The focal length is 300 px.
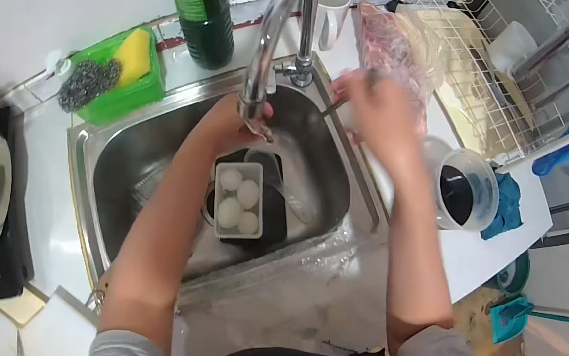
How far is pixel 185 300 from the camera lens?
39.1 centimetres

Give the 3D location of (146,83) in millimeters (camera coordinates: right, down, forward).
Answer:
(-200, -140, 397)

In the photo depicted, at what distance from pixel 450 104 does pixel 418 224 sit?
1.163ft

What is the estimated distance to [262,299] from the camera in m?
0.40

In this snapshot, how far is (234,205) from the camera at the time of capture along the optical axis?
1.819ft

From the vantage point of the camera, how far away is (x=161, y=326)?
0.25 metres

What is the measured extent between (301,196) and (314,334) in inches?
11.43

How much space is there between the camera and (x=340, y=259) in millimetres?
427

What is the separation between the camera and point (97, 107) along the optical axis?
39.9cm

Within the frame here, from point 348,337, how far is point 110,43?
0.59 metres

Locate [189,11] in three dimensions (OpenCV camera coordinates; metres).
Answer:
(-0.121, -0.219, 0.340)

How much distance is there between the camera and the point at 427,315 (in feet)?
0.91

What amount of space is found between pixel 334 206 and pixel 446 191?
23.0cm

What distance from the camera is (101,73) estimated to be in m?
0.36

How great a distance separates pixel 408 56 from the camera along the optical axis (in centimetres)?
46.1

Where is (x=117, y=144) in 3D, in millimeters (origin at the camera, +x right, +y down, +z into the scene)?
(-303, -64, 491)

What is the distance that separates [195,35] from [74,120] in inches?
10.69

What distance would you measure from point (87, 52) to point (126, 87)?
126 mm
